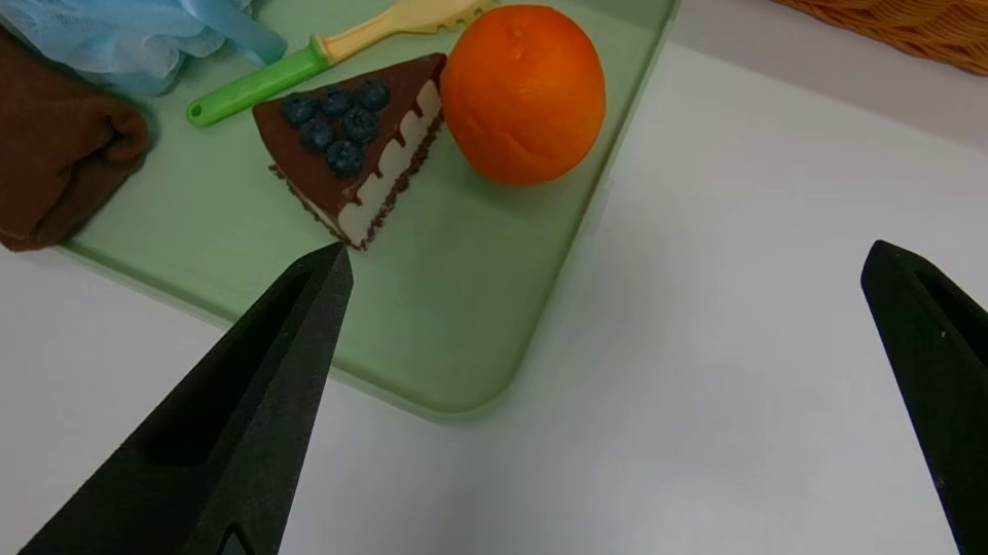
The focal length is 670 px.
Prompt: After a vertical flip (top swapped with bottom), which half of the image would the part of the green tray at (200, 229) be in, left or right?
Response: left

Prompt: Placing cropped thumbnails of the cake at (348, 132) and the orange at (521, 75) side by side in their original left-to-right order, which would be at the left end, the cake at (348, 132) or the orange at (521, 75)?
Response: the cake

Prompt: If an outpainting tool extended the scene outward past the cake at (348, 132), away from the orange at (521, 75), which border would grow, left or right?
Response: left

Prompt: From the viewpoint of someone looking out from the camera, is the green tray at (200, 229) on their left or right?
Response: left

